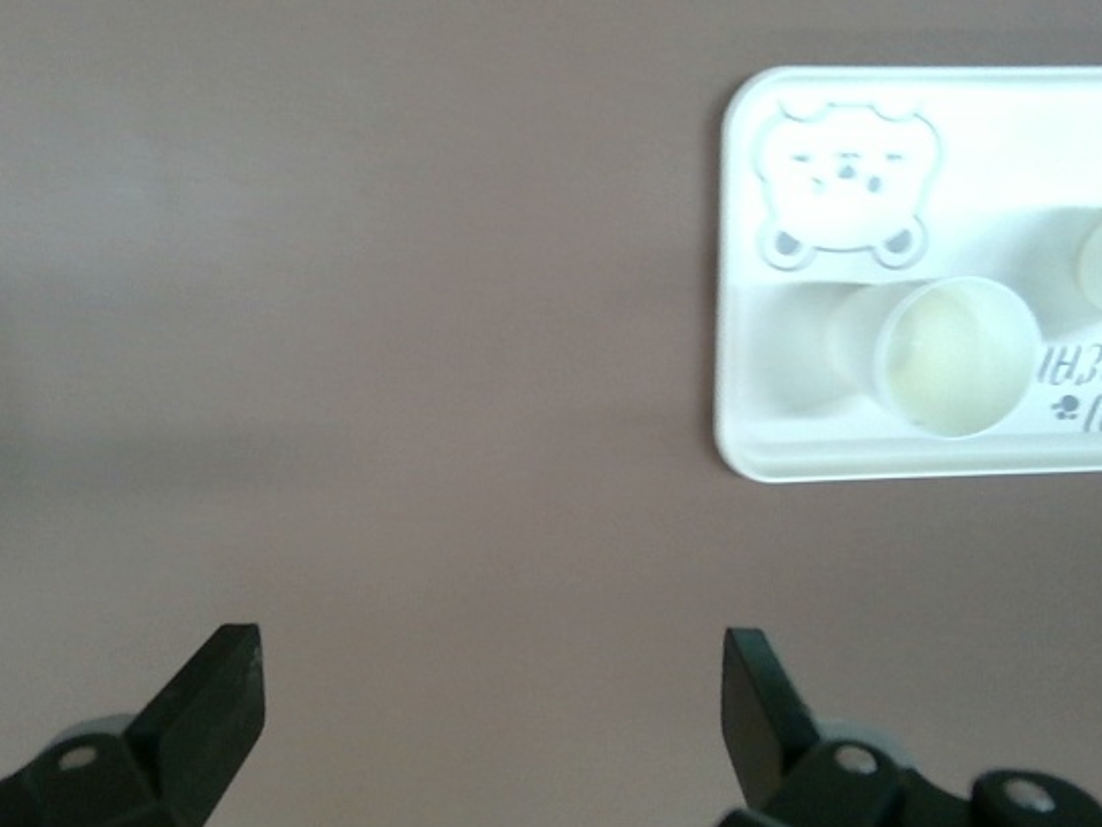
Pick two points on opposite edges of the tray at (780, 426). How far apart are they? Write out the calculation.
Real size: about 22.3 cm
Edge pixels: (947, 69), (947, 475)
Apparent size = 475 - 69 = 406 px
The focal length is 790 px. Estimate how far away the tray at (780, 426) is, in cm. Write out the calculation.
Distance from the camera = focal length * real size / apparent size = 790 * 22.3 / 406 = 43.4 cm
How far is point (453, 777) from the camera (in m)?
0.472
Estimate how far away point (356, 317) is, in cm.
42.1
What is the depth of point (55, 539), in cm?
43.5
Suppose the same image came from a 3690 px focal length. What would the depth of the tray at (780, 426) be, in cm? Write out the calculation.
Distance from the camera = focal length * real size / apparent size = 3690 * 22.3 / 406 = 202.7 cm
